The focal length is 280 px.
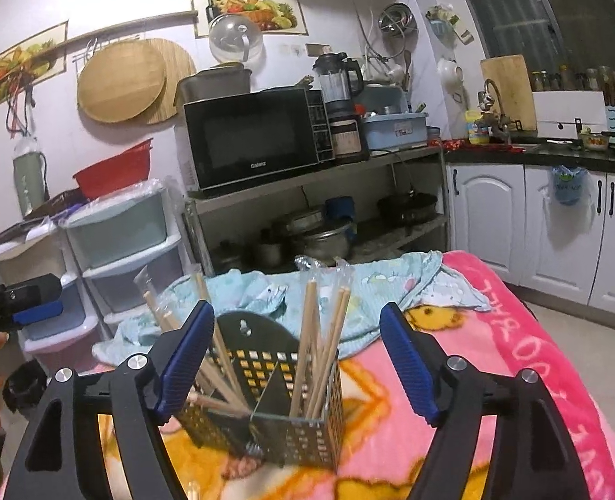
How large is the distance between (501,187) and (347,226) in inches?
30.40

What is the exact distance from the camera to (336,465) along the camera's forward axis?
214 millimetres

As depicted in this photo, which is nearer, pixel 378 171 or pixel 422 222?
pixel 422 222

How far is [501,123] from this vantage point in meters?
1.175

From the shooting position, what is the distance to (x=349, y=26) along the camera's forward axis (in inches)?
48.17

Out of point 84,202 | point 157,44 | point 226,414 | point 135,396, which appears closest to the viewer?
point 135,396

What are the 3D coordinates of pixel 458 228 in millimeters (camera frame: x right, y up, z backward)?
(801, 107, -1315)

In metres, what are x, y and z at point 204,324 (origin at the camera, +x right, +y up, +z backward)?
(-0.041, -0.030, -0.104)

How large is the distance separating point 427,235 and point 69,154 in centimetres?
174.8

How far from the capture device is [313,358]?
0.230 m

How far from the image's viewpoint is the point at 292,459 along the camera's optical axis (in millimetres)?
226

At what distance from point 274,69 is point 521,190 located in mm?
1257

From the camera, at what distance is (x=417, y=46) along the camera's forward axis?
1274 millimetres

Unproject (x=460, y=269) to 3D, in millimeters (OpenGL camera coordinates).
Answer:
(330, -46, -534)

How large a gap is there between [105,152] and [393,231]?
1.299 metres

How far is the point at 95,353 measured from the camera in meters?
0.417

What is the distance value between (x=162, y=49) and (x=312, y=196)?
0.984 m

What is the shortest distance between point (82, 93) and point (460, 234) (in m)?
1.876

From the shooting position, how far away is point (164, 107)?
2.911ft

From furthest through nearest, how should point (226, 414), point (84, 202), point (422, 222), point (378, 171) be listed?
point (378, 171) → point (422, 222) → point (84, 202) → point (226, 414)

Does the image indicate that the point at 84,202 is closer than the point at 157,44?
Yes

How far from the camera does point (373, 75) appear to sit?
1218 millimetres

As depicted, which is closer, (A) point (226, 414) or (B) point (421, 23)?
(A) point (226, 414)
